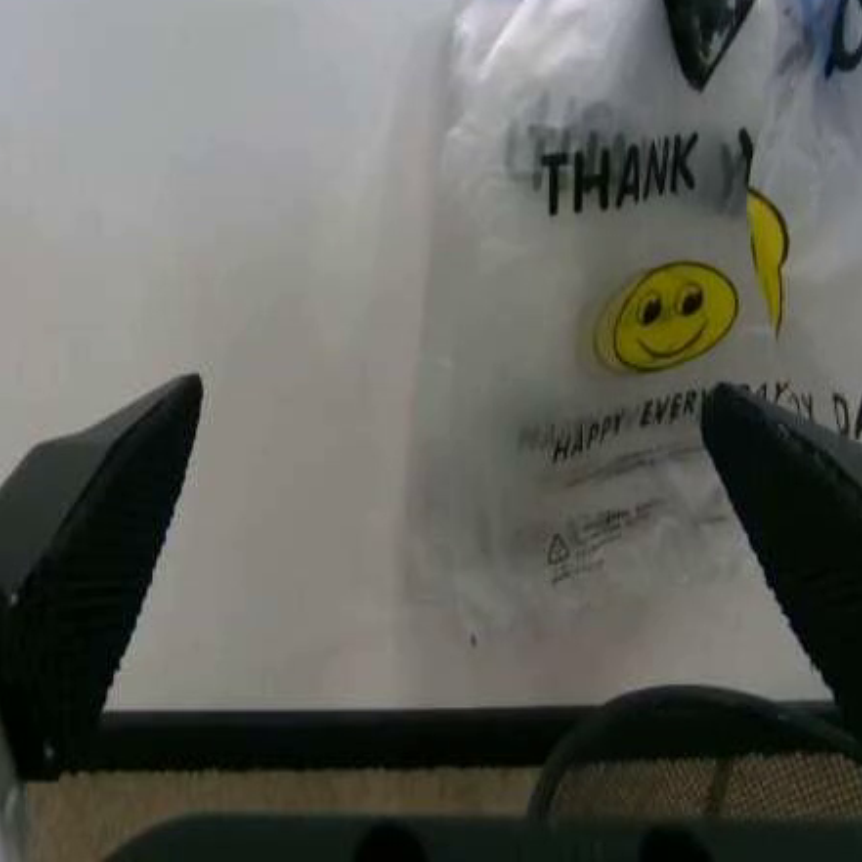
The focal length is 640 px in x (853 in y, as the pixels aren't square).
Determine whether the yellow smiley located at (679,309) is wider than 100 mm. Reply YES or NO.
NO.
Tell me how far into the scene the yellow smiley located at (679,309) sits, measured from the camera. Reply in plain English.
Estimated at 472 mm.
